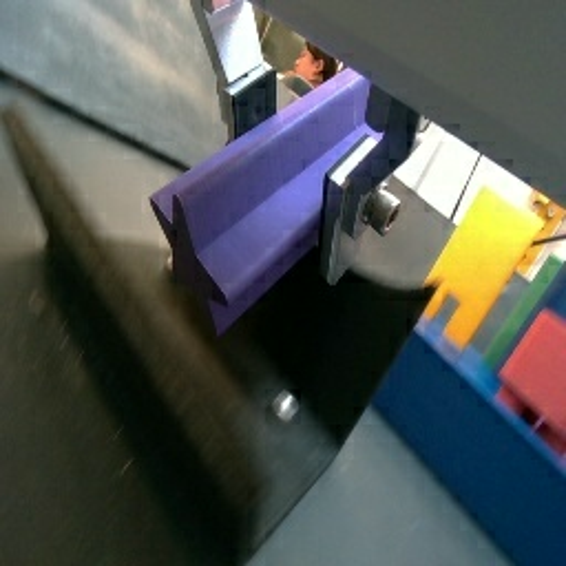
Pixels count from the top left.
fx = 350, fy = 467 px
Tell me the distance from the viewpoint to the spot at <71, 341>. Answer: 111 mm
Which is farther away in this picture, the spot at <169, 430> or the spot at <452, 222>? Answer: the spot at <452, 222>
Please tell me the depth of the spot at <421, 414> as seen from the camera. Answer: 217 mm
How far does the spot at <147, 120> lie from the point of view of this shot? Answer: 329 mm
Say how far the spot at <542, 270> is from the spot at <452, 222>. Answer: 220 mm
